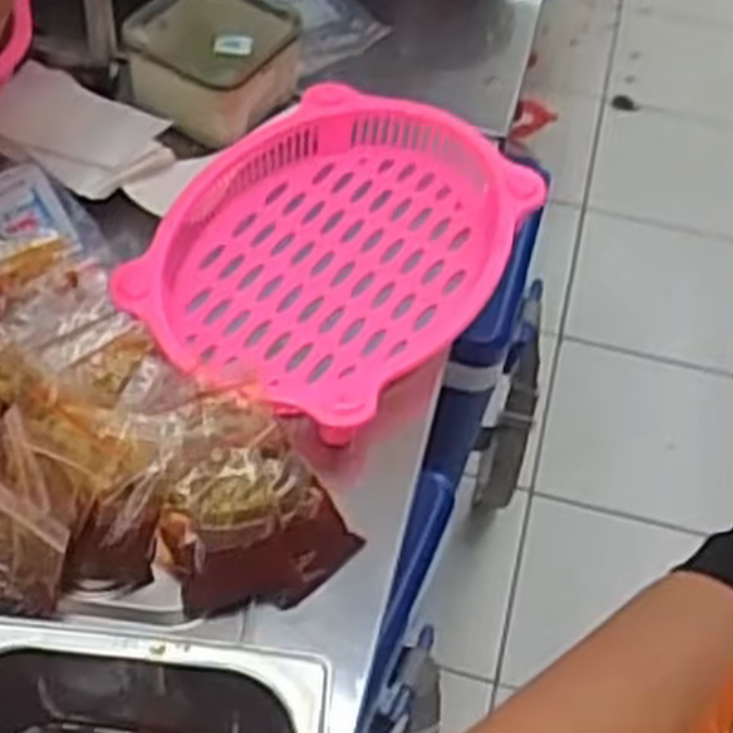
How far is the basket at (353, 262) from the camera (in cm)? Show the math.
Opposite edges: (445, 111), (216, 387)
Physical size: about 23.6 cm
Size in the image = sqrt((445 - 216)^2 + (387 - 111)^2) = 359 px
Focal length: about 1180 px
Depth = focal length * physical size / size in the image = 1180 * 23.6 / 359 = 77.6 cm
